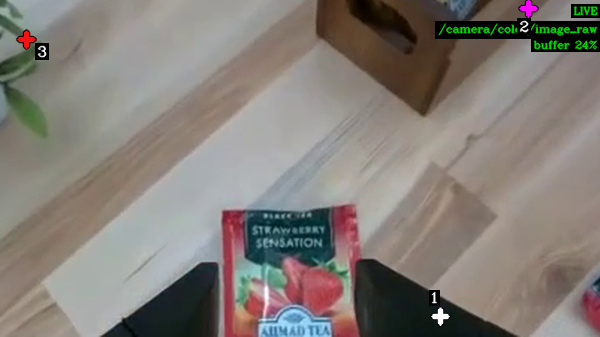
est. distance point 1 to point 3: 0.198 m
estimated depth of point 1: 0.078 m
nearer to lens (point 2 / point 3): point 3
